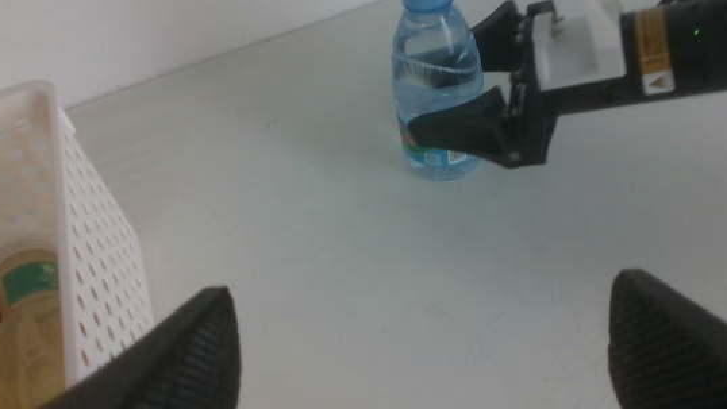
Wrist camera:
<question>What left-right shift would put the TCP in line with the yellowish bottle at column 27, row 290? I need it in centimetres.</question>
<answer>left: 24.0 cm</answer>
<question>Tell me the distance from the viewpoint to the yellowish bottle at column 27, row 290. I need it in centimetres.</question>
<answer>37.8 cm</answer>
